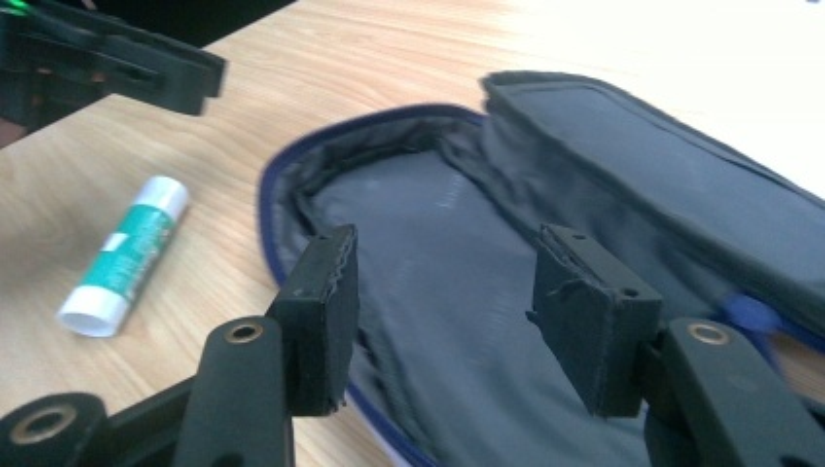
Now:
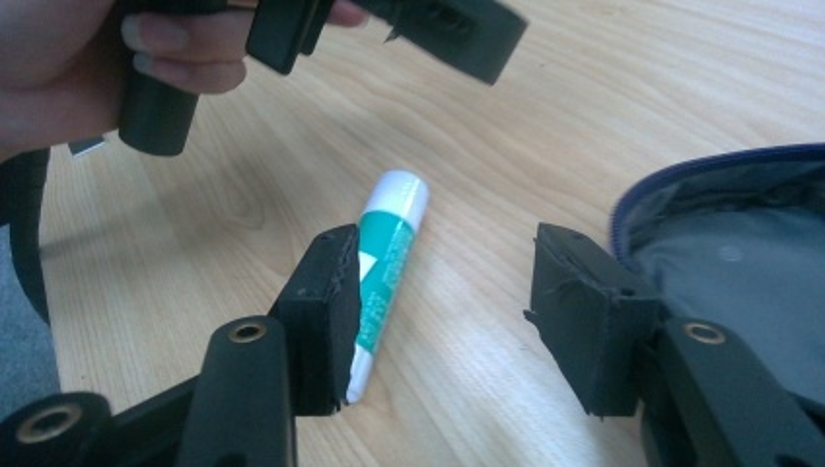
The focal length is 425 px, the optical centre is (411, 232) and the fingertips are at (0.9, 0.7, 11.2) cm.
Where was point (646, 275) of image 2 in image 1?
[317, 209]
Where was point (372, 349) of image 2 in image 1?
[124, 293]
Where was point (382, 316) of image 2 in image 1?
[133, 271]
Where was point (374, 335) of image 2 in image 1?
[125, 284]
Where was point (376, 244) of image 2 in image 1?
[130, 225]
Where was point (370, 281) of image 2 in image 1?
[120, 249]
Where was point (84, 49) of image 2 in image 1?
out of view
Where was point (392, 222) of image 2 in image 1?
[147, 211]
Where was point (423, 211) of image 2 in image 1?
[183, 202]
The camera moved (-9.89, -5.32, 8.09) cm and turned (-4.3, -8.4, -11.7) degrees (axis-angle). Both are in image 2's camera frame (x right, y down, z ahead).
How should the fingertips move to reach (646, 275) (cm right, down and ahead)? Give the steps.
In image 1: (317, 209)
Lens distortion: small
Corrected for the turn = (317, 209) rotated by (4.3, 8.4, 11.7) degrees = (390, 166)
Shift in x = 390 - 646 = -256 px
Pixels from centre = 390 - 411 = -21 px
Depth = (focal length · move right - pixels from centre · move ahead) / shift = (425 · (-9.89) - (-21) · 8.09) / (-256) = (-4203.25 - (-169.89)) / (-256) = -4033.36 / (-256) = 15.8 cm
Right of the camera = (x - centre x) · depth / focal length = (646 - 411) · 15.8 / 425 = 8.7 cm
Down from the camera = (y - centre y) · depth / focal length = (275 - 232) · 15.8 / 425 = 1.6 cm
Offset = (right, down, depth) - fingertips = (8.7, 1.6, 15.8) - (0.9, 0.7, 11.2) = (7.8, 0.9, 4.6) cm
If I closed now, would that point be between the fingertips? no
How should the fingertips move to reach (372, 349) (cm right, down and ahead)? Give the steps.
In image 1: (124, 293)
Lens distortion: small
Corrected for the turn = (124, 293) rotated by (4.3, 8.4, 11.7) degrees = (205, 209)
Shift in x = 205 - 372 = -167 px
Pixels from centre = 205 - 411 = -206 px
Depth = (focal length · move right - pixels from centre · move ahead) / shift = (425 · (-9.89) - (-206) · 8.09) / (-167) = (-4203.25 - (-1666.54)) / (-167) = -2536.71 / (-167) = 15.2 cm
Right of the camera = (x - centre x) · depth / focal length = (372 - 411) · 15.2 / 425 = -1.4 cm
Down from the camera = (y - centre y) · depth / focal length = (349 - 232) · 15.2 / 425 = 4.2 cm
Offset = (right, down, depth) - fingertips = (-1.4, 4.2, 15.2) - (0.9, 0.7, 11.2) = (-2.3, 3.5, 4.0) cm
If I closed now, would that point be between the fingertips? no
